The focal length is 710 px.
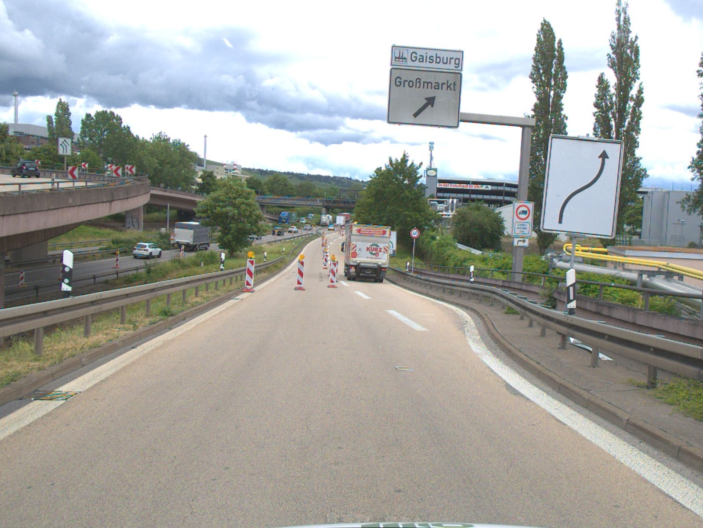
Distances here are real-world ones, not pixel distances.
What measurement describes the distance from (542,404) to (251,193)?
207ft

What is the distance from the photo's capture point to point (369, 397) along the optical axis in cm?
794

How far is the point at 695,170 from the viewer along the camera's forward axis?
69049 mm

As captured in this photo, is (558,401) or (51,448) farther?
(558,401)

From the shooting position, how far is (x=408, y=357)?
11.3 metres

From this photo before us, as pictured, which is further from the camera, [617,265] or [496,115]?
[617,265]

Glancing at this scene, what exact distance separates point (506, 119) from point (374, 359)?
18110 millimetres

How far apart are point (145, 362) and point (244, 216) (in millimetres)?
62965

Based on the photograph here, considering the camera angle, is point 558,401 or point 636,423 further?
point 558,401

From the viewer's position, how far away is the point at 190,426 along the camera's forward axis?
6.51m

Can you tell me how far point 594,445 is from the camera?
6.04 metres

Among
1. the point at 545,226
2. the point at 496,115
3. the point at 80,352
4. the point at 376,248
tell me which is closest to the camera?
the point at 80,352

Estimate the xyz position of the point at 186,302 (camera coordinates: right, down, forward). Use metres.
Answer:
(-4.42, 0.99, 19.28)

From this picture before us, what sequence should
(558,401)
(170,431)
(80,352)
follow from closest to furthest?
(170,431) < (558,401) < (80,352)

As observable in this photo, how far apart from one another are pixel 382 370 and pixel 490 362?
2.02 meters

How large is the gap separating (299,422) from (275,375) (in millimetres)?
2678

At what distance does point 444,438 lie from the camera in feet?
20.5

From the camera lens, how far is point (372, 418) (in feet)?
22.9

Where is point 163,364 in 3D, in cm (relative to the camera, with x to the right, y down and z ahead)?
(-257, 131, 983)

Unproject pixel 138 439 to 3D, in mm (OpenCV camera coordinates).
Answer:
(-1793, 1407, 6053)

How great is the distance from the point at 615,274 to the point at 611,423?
4141cm

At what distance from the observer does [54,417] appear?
678 centimetres

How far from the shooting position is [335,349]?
1208 centimetres
